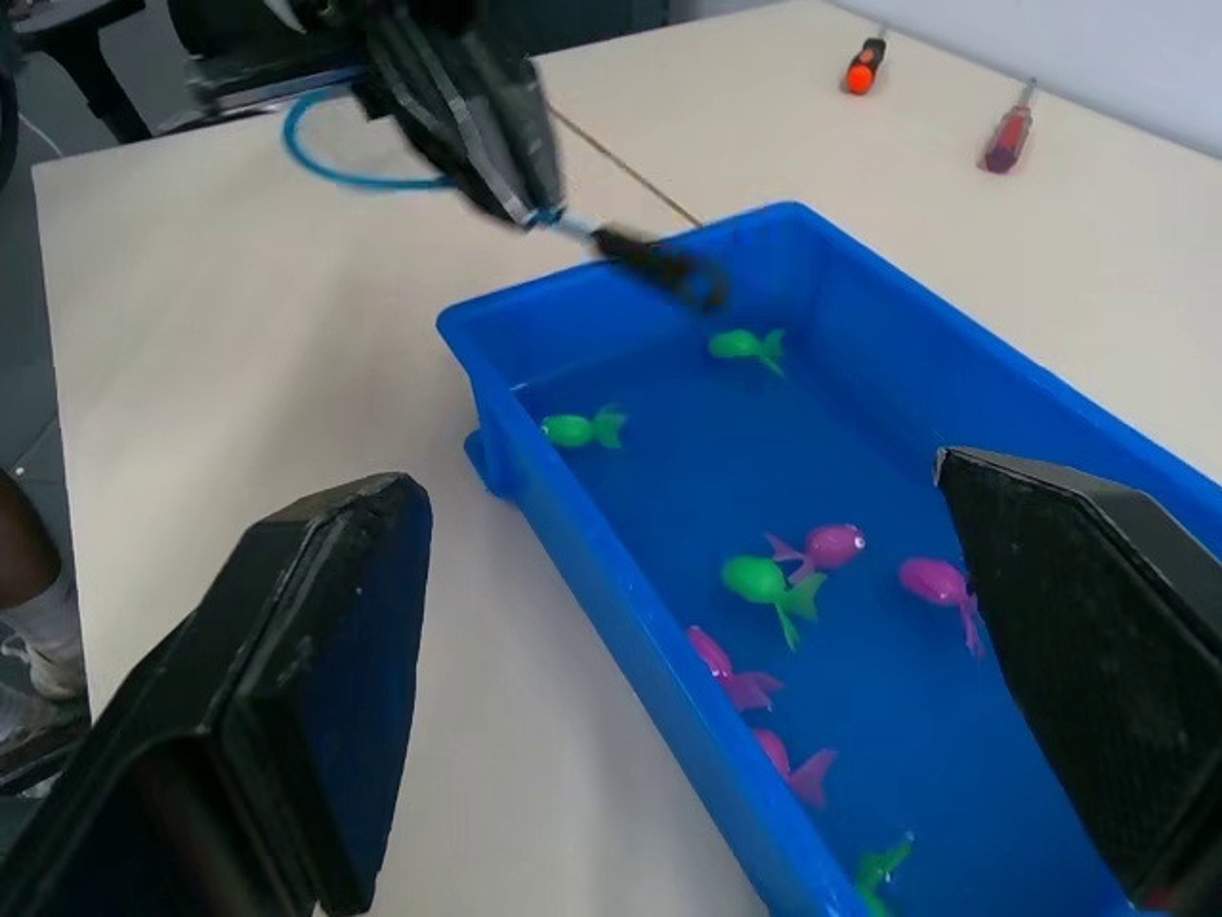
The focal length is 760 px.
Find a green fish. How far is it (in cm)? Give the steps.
Position in the image: (753, 577)
Edge pixels: (750, 556), (814, 619)
Size in pixels = √((814 - 750)² + (619 - 556)²) = 90 px
Actual size ≈ 3.1 cm
Distance from the camera = focal length · actual size / size in pixels = 760 · 3.1 / 90 = 26.2 cm
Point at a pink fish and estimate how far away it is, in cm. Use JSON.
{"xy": [749, 688], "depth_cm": 25.4}
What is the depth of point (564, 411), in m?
0.34
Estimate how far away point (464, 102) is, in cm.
15.1
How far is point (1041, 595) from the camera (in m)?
0.08
